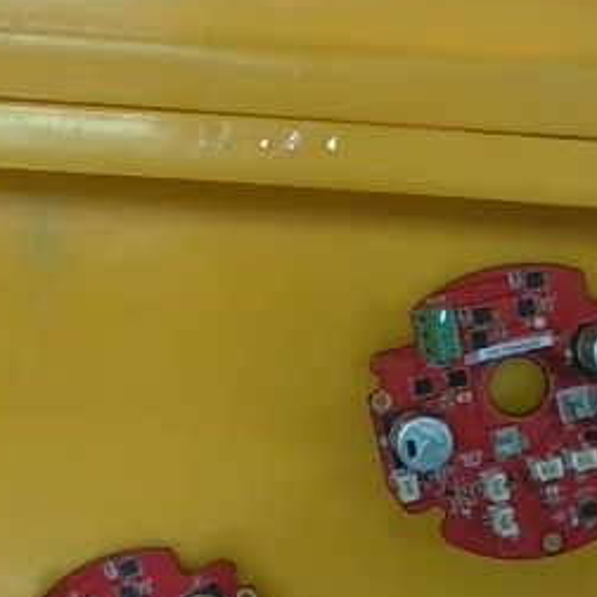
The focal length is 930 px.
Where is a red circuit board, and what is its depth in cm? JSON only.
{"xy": [579, 467], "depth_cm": 28.5}
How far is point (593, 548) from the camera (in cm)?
30.3
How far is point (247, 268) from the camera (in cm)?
28.3
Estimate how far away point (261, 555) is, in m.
0.304
